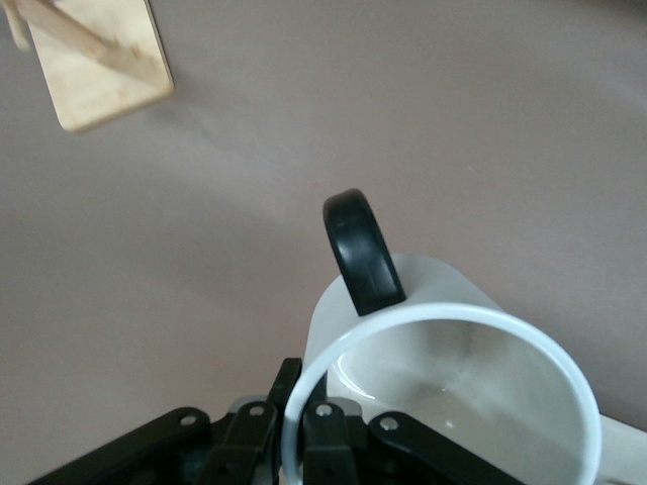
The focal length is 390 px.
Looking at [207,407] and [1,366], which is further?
[1,366]

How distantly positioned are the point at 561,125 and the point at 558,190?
7.2 cm

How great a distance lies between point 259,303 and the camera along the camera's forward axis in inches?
19.18

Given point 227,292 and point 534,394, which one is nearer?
point 534,394

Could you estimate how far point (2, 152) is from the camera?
1.738ft

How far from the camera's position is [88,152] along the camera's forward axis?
0.51 m

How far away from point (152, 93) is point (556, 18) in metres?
0.48

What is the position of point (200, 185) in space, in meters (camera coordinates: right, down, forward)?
(-0.159, -0.077, 0.492)

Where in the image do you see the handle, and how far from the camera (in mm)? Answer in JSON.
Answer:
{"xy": [362, 253], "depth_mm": 116}

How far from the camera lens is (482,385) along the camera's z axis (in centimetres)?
17.6

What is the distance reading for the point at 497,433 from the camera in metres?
0.16

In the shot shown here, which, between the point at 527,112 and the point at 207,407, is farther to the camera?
the point at 207,407

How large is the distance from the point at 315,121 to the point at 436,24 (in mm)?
176

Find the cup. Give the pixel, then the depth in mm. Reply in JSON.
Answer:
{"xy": [454, 383], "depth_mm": 188}

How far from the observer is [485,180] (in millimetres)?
445

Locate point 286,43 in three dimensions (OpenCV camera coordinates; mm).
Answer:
(-49, -245, 471)

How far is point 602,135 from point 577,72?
2.96 inches

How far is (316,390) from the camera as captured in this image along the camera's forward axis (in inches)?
5.19

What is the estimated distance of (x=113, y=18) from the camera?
488mm
